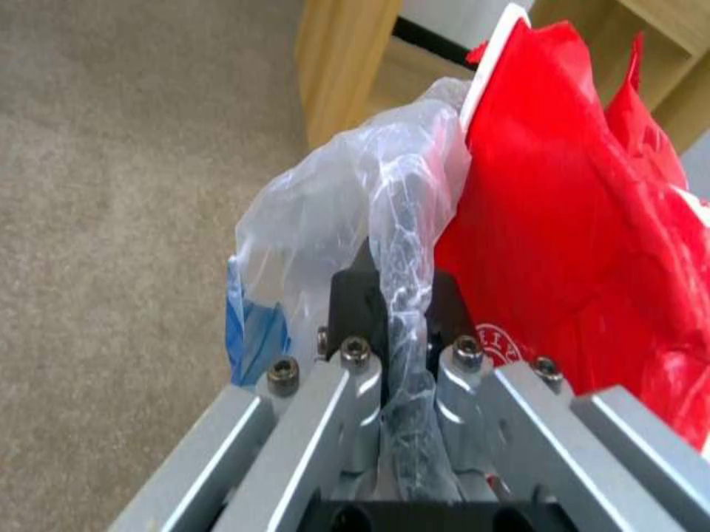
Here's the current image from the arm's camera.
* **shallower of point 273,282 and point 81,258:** point 273,282
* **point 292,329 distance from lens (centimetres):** 16.5
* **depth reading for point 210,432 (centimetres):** 7.5
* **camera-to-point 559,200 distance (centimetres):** 14.8
